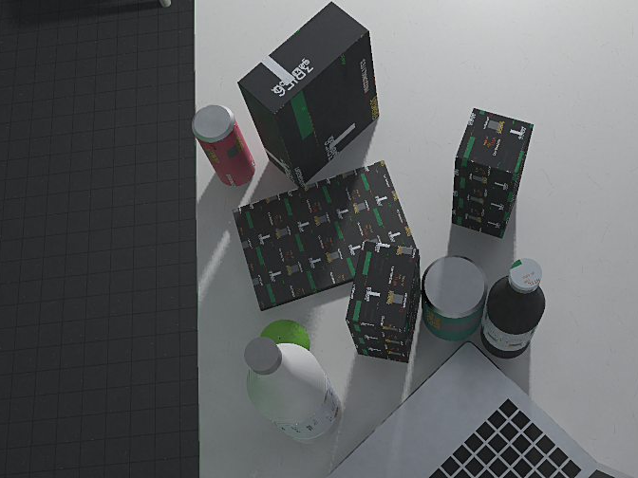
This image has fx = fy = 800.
Seen from the camera, which is farther off, the spot at pixel x=156, y=318 or the can at x=223, y=144? spot at pixel x=156, y=318
If I'm looking through this camera, how far away is the box at x=384, y=301? Give it in metres. Number only. 0.839
From where this photo was taken, how far away is the bottle at x=291, y=390? Give it in metres. Number only. 0.753
